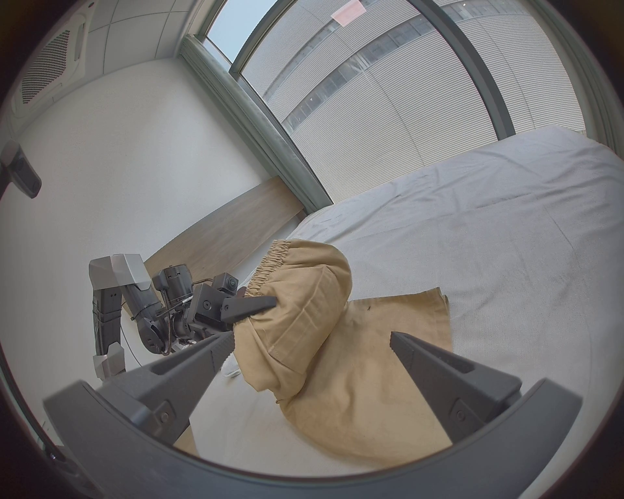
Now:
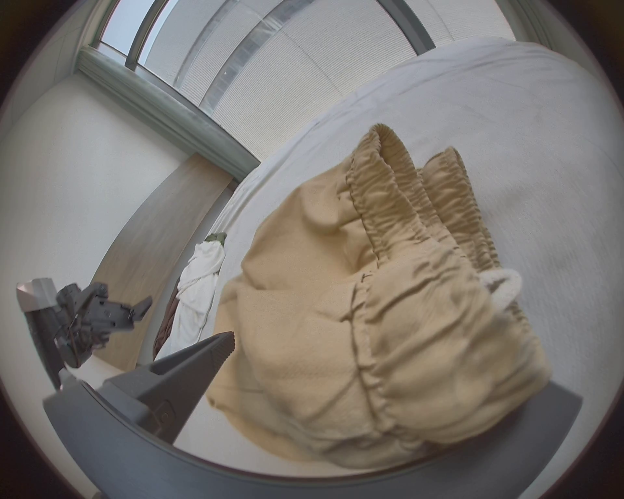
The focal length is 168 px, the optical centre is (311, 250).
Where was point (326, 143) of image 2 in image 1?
[406, 232]
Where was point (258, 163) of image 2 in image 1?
[330, 203]
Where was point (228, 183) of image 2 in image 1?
[298, 212]
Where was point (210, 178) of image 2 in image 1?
[284, 203]
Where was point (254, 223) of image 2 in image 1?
hidden
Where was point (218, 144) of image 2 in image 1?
[299, 175]
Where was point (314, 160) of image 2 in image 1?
[394, 248]
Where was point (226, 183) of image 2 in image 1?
[296, 211]
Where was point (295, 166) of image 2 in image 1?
[375, 240]
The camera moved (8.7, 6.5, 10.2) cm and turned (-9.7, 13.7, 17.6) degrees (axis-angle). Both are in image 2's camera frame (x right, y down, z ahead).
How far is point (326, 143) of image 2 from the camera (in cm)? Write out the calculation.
Match in image 1: (406, 232)
Lens distortion: too large to triangulate
Depth by eye ≈ 35.7 cm
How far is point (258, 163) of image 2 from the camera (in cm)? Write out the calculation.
Match in image 1: (330, 203)
Lens distortion: too large to triangulate
Depth by eye ≈ 118.9 cm
